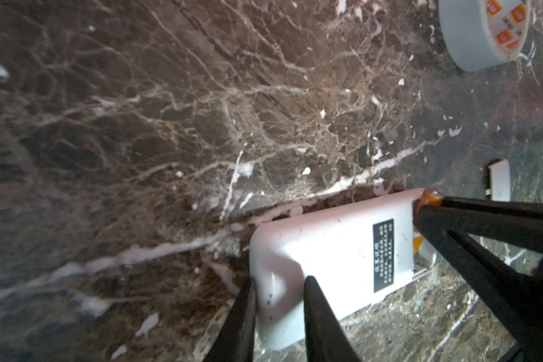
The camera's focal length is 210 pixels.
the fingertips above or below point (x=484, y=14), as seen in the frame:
below
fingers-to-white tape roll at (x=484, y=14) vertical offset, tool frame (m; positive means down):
-0.11
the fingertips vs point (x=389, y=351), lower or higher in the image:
higher
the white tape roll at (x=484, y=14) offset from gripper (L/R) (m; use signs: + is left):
-0.14
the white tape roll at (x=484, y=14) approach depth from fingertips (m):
0.11
